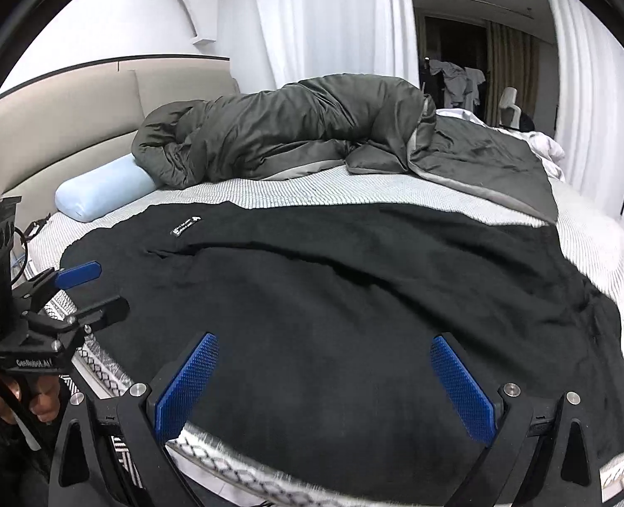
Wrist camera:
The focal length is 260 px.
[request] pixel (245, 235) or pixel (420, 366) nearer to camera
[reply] pixel (420, 366)
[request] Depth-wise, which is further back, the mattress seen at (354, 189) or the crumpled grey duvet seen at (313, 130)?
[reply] crumpled grey duvet
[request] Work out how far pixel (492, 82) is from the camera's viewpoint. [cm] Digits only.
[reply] 244
